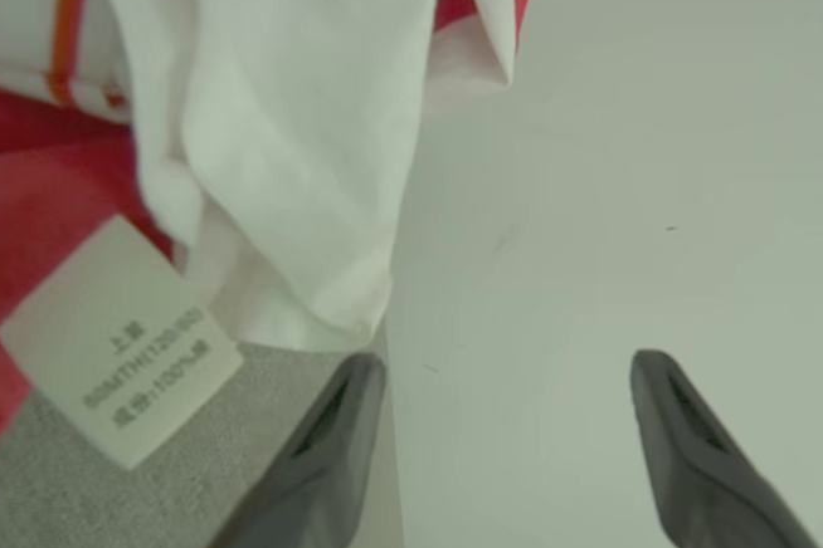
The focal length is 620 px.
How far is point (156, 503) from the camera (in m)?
0.164
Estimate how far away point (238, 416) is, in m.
0.200
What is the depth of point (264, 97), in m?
0.094
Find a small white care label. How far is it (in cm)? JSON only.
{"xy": [115, 342], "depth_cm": 8.5}
